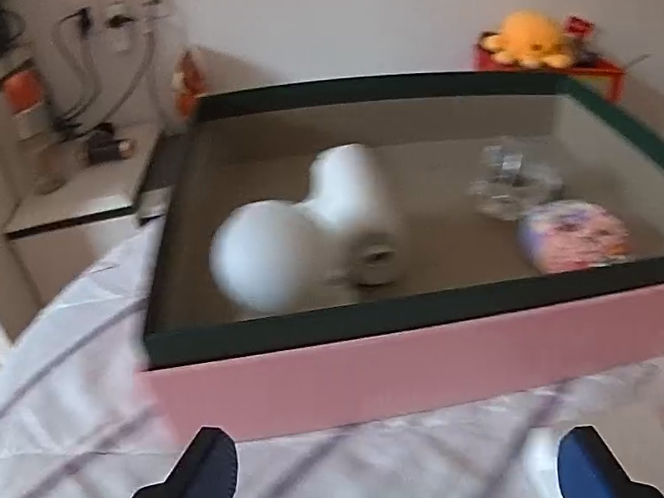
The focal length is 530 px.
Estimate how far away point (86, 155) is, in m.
0.97
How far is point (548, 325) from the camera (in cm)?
18.6
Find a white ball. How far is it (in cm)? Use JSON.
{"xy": [275, 263], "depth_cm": 18.3}
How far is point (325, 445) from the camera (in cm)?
18.9
